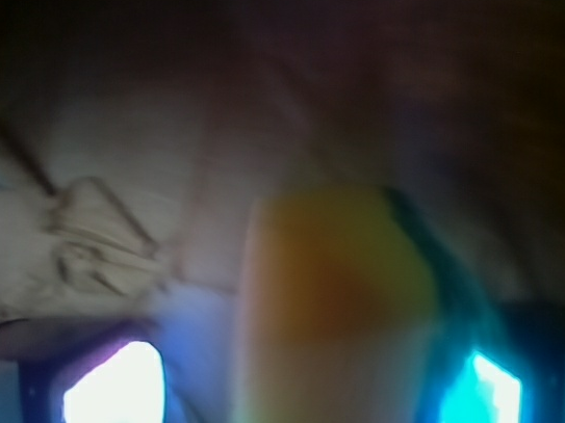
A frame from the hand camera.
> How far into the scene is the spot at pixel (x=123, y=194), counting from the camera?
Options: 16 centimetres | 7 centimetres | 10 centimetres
7 centimetres
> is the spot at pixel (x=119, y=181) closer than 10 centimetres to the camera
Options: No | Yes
Yes
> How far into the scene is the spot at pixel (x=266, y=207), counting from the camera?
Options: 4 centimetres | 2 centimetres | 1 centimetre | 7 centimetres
7 centimetres
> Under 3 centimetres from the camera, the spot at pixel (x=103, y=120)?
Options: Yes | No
No
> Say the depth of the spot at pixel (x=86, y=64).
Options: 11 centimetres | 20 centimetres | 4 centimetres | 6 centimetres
6 centimetres
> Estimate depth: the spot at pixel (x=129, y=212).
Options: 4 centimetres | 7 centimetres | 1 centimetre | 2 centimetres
7 centimetres
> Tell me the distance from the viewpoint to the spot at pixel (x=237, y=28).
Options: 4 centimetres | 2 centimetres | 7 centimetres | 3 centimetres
7 centimetres
